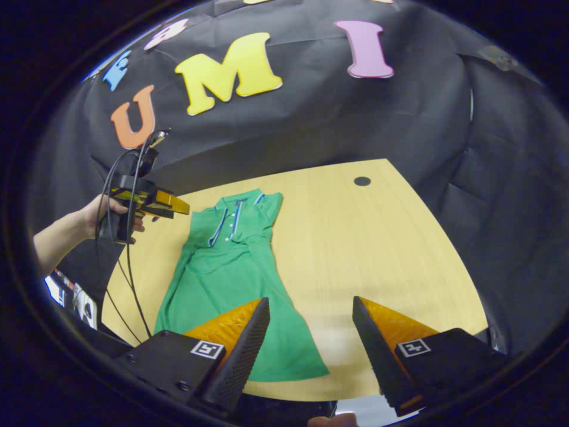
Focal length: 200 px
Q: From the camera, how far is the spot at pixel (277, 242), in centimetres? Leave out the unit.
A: 43.9
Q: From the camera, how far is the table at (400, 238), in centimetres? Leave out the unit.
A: 34.6
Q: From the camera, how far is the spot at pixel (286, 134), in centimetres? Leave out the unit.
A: 59.8
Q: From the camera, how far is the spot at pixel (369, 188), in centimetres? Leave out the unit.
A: 51.7
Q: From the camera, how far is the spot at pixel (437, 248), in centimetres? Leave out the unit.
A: 29.1
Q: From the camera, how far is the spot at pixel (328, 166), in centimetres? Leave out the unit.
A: 68.2
